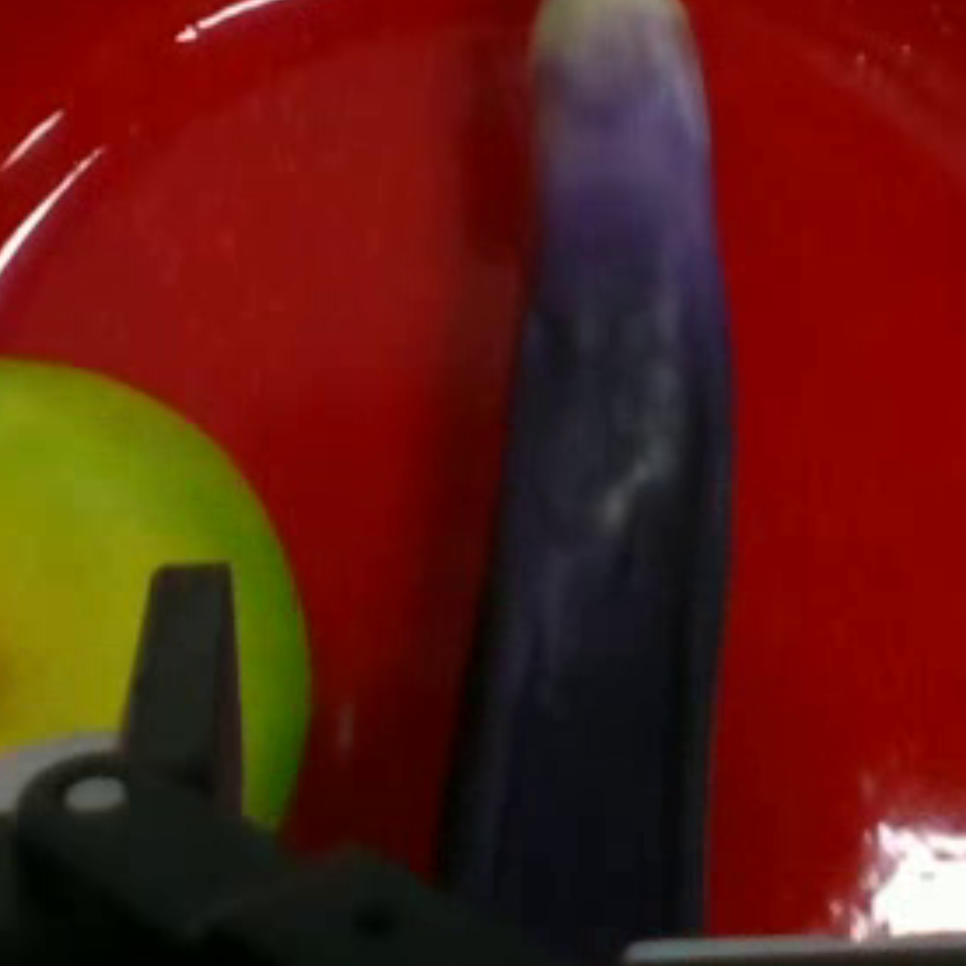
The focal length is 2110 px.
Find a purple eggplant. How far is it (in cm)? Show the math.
Position in the image: (582, 768)
Endpoints: (513, 403), (730, 418)
Size in pixels = sqrt((730 - 513)^2 + (418 - 403)^2) = 218 px
Real size: about 2.9 cm
Distance from the camera = focal length * real size / size in pixels = 2110 * 2.9 / 218 = 28.1 cm
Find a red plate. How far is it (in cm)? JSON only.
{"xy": [169, 120], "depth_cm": 32.5}
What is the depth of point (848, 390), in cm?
31.4
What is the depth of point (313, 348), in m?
0.322
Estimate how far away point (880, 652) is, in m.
0.305
